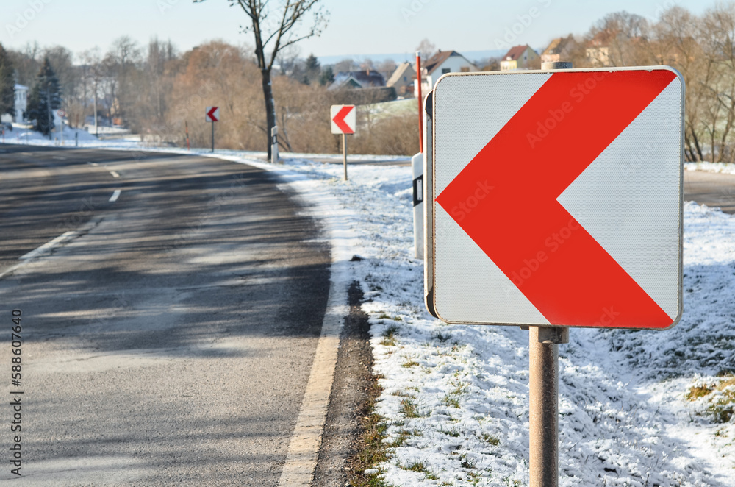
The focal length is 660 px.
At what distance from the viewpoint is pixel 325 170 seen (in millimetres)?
19672

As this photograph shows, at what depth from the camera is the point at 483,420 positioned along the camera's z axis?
11.3 feet

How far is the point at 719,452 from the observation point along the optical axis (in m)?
4.02

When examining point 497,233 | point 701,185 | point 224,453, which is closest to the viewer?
point 497,233

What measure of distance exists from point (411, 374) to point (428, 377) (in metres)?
0.10

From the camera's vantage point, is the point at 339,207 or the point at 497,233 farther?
the point at 339,207

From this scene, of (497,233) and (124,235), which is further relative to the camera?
(124,235)

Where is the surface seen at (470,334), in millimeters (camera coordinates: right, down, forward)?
(782, 687, 4977)

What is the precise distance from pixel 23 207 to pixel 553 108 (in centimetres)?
1257

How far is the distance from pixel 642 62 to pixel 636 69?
26504 mm

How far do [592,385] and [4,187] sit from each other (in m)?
15.0

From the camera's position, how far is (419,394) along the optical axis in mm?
3703

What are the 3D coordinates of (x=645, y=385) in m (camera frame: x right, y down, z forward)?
(2.21, 1.12, 5.22)

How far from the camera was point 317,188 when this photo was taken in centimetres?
1398

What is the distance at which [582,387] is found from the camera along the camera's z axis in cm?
466

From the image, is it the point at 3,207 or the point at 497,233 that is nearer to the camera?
the point at 497,233

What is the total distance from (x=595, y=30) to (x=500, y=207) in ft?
105

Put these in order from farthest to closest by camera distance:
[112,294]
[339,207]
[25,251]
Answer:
[339,207] > [25,251] > [112,294]

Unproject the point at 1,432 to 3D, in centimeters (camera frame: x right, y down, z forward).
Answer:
(-185, 95, 332)

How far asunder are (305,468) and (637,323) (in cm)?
182

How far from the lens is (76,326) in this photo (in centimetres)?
519

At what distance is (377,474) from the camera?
111 inches

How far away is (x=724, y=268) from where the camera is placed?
7246mm
